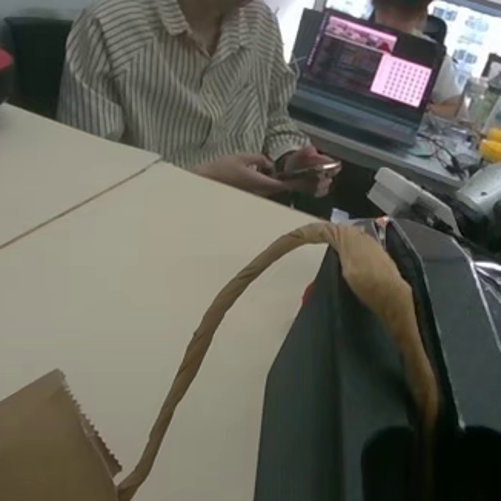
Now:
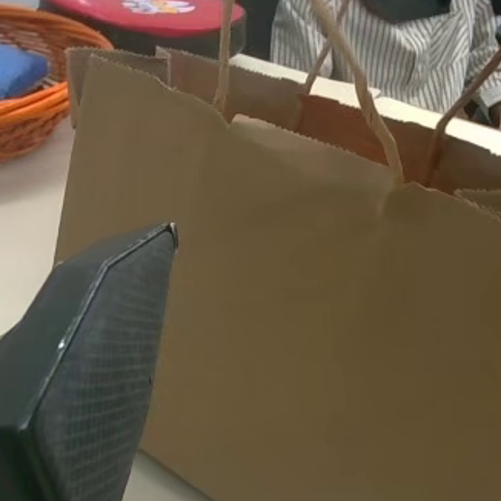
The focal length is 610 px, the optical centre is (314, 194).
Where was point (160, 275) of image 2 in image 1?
on the gripper
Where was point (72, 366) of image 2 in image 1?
on the gripper
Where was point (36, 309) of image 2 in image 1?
on the gripper
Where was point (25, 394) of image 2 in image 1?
on the gripper
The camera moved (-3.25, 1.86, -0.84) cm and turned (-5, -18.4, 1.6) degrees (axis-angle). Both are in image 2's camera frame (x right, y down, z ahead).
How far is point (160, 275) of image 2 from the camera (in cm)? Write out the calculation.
In image 1: it moves with the camera, so can't triangulate
Depth by eye ≈ 9.3 cm
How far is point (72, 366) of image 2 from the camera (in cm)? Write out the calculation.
In image 1: it moves with the camera, so can't triangulate
Depth by eye ≈ 6.2 cm
